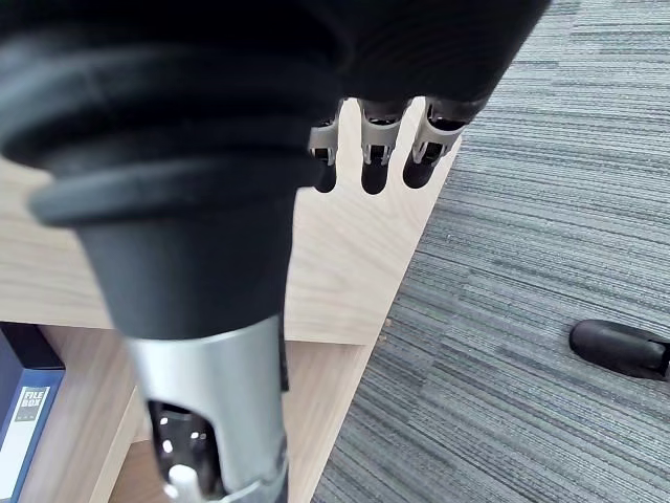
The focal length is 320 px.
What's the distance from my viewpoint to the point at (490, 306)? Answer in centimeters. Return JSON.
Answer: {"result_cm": 56}
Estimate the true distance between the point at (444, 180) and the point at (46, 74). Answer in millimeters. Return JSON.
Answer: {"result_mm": 694}
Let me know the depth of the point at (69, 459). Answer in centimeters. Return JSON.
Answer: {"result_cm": 30}
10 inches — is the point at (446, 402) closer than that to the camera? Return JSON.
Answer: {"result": false}
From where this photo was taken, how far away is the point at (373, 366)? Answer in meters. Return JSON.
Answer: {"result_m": 0.64}
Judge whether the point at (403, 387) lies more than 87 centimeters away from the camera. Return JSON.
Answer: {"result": false}
